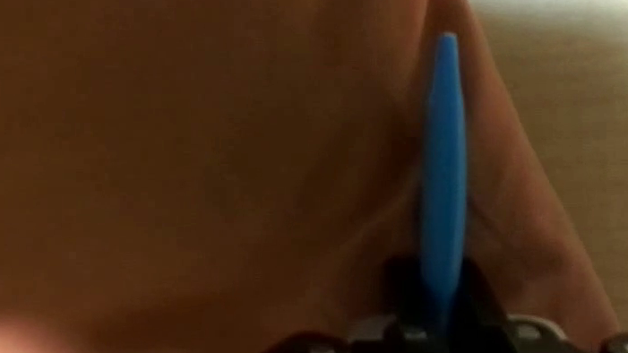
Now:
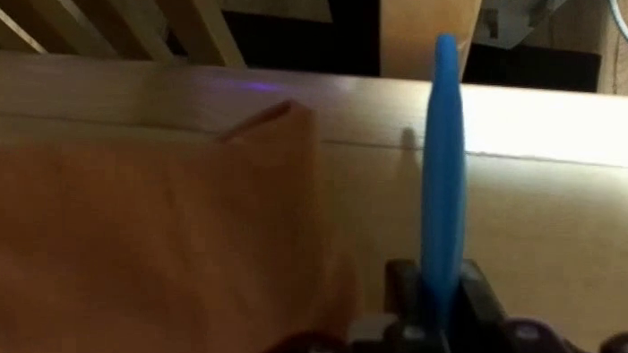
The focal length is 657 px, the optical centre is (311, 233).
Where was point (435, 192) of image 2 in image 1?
moved
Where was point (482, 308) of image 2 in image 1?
on the gripper
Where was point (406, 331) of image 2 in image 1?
on the gripper
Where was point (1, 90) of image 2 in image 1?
out of view
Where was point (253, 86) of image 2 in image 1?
out of view
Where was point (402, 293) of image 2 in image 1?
on the gripper
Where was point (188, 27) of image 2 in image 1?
out of view
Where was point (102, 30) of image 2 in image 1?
out of view
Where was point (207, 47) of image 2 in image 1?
out of view
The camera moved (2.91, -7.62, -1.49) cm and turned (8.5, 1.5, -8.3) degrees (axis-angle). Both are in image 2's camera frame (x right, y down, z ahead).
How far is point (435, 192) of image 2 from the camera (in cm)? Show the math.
In image 1: it moved, so can't triangulate
Depth by eye ≈ 14.9 cm
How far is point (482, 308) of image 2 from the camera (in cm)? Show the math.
In image 1: it moves with the camera, so can't triangulate
Depth by eye ≈ 14.1 cm
